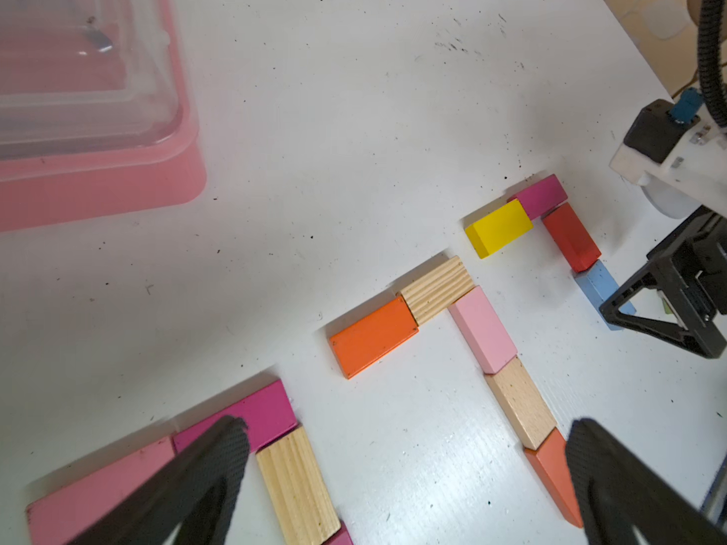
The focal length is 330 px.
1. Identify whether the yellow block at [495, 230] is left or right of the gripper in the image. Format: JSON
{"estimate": "right"}
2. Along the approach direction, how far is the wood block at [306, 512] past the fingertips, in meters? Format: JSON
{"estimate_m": 0.044}
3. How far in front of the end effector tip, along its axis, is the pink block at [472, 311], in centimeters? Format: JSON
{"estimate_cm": 15.3}
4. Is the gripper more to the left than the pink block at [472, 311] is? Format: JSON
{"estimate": true}
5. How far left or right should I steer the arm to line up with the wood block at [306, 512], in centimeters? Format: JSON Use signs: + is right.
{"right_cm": -6.0}
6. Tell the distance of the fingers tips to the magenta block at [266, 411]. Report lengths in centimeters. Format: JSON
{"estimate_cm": 14.3}
